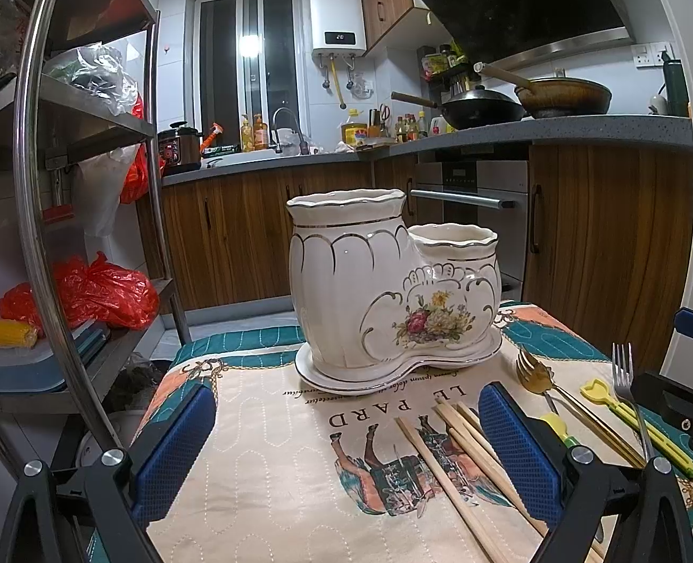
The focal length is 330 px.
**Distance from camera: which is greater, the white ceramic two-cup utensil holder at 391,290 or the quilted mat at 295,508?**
It would be the white ceramic two-cup utensil holder.

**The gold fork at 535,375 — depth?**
22.9 cm, roughly.

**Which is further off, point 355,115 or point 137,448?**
It would be point 355,115.

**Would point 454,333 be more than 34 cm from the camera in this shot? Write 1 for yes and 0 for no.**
0

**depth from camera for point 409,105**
Maybe 176.8 cm.

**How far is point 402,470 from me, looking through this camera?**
About 17.4 cm.

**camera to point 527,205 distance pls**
Estimated at 64.4 cm.

